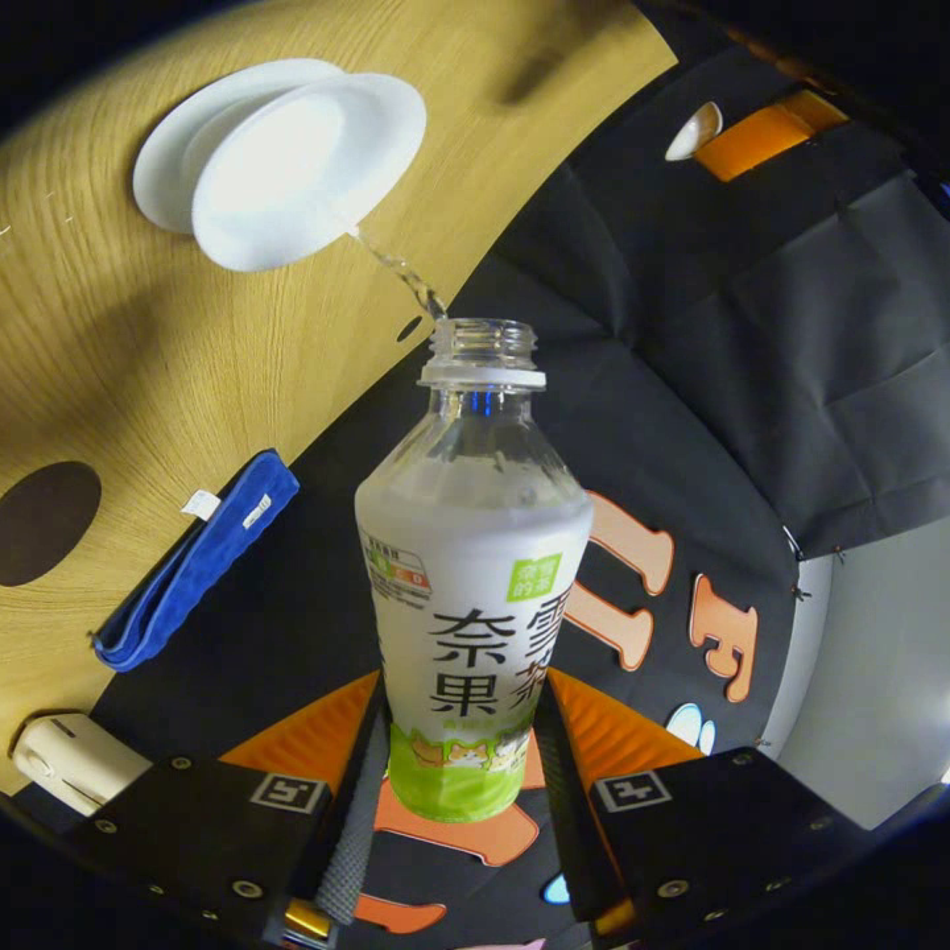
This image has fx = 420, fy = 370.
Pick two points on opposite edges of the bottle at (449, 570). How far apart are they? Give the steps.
True size ~ 4.6 cm
Edges: (371, 581), (582, 554)
Size in the image = sqrt((582 - 371)**2 + (581 - 554)**2) = 213 px
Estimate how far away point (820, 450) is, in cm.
76.7
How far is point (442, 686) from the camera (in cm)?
9.3
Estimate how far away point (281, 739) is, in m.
0.08
